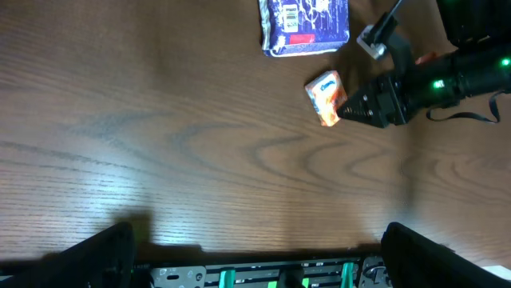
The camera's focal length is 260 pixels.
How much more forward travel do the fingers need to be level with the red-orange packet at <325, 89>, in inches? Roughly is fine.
I'd say 13 in.
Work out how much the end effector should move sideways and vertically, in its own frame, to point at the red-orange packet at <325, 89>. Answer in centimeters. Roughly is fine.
The sideways and vertical offset from the gripper's axis to the red-orange packet at <325, 89> is 11 cm to the right and 3 cm down.
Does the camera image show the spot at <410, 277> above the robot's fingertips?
No.
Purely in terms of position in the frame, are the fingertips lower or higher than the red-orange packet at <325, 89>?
In the frame, the fingertips appear lower than the red-orange packet at <325, 89>.
